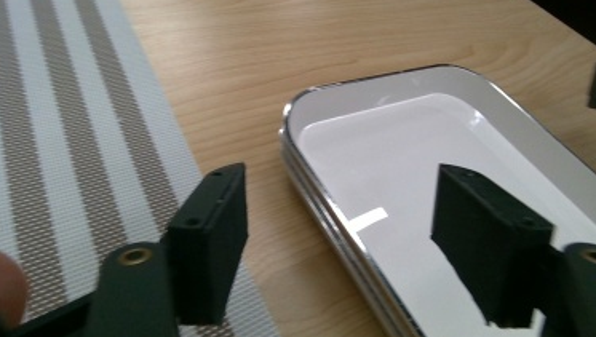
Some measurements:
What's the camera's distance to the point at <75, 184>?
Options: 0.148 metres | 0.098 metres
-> 0.148 metres
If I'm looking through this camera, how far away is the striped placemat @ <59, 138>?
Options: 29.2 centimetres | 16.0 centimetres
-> 16.0 centimetres
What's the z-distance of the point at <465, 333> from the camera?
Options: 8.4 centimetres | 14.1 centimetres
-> 14.1 centimetres
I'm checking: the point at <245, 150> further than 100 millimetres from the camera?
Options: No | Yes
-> Yes
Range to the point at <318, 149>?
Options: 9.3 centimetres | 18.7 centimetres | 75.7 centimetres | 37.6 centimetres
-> 18.7 centimetres
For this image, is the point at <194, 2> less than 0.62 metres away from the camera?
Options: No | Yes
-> Yes
